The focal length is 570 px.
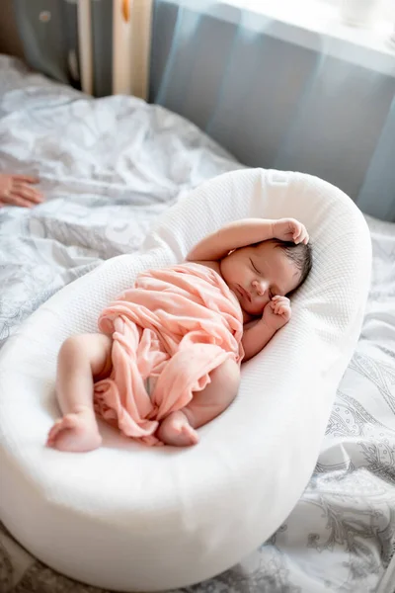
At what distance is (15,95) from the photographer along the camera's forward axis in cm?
195

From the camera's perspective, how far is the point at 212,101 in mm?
1991

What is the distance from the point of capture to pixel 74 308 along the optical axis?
1104 millimetres

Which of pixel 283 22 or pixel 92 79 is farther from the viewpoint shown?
pixel 92 79

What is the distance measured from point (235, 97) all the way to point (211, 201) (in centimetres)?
74

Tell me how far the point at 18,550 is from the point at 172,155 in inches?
50.0

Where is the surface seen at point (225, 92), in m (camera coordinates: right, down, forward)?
(0.09, -0.69, 1.92)

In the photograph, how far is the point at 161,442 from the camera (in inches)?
36.3

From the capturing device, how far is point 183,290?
111 centimetres

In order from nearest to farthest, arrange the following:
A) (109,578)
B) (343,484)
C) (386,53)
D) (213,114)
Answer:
(109,578)
(343,484)
(386,53)
(213,114)

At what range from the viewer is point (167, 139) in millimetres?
1866

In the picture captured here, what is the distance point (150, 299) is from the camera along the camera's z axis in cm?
107

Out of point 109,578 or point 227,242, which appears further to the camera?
point 227,242

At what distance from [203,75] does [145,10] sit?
0.94 feet

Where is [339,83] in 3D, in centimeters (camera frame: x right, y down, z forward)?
(42, -63, 168)

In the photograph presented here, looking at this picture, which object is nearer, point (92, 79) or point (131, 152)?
point (131, 152)

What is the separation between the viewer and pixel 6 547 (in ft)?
2.93

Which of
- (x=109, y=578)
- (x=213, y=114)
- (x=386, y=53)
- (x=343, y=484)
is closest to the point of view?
(x=109, y=578)

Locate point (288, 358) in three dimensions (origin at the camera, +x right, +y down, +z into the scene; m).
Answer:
(0.16, 0.11, 1.00)

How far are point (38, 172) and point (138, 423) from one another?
105 centimetres

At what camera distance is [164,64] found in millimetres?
2047

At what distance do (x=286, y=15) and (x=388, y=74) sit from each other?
39 centimetres

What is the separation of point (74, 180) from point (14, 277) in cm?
47
